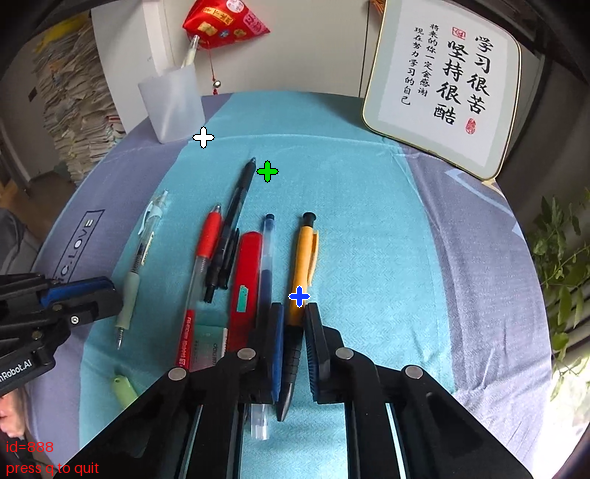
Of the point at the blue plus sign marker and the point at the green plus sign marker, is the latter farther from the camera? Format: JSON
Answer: {"value": true}
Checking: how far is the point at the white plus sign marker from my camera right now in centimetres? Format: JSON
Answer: {"value_cm": 24}
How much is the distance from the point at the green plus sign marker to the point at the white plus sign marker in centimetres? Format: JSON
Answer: {"value_cm": 12}
